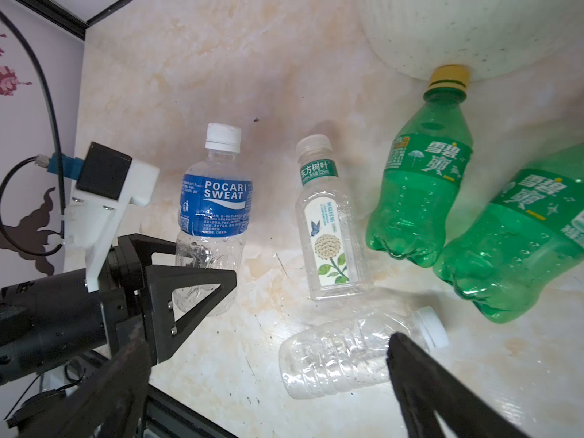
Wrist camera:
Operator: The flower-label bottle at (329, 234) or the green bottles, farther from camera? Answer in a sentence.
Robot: The flower-label bottle is farther.
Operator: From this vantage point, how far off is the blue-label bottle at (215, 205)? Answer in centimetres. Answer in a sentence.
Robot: It's about 19.6 centimeters away.
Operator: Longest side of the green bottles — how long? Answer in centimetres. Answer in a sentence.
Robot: I'd guess 16.3 centimeters.
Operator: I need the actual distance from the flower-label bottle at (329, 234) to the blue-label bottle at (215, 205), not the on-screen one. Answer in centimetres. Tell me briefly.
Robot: Looks like 10.8 centimeters.
